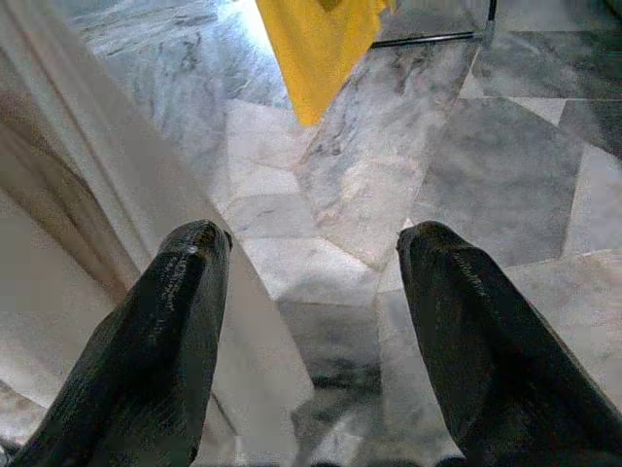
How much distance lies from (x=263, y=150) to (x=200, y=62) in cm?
50.2

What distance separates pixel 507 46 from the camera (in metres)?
1.120

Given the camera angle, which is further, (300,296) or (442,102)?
(442,102)

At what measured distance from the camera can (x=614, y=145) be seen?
88.7 centimetres

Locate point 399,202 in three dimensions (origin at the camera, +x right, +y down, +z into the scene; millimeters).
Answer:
(200, -60, 891)

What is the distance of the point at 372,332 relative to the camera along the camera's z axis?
0.747m

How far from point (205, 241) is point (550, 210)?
35.88 inches

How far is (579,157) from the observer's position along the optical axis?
885 millimetres

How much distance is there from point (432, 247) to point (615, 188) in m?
0.981

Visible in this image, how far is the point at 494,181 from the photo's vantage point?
0.883m

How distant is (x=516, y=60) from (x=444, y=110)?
0.276 meters

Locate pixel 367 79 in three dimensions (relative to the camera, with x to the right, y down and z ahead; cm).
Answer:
(16.2, -43.6, 113.8)

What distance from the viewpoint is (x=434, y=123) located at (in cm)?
100.1

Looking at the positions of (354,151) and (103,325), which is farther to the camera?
(354,151)

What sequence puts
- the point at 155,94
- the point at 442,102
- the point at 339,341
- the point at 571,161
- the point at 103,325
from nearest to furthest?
1. the point at 103,325
2. the point at 339,341
3. the point at 571,161
4. the point at 442,102
5. the point at 155,94

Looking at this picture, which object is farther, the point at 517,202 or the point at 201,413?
the point at 517,202

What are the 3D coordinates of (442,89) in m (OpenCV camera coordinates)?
(0.356, -0.381, 1.064)

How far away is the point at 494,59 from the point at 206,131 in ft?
2.750

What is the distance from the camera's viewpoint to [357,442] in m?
0.652

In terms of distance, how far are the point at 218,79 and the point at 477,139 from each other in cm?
80.6

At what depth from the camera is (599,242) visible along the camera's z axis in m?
0.774

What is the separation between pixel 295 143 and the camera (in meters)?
1.043

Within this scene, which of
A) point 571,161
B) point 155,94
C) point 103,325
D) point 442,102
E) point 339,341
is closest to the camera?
point 103,325
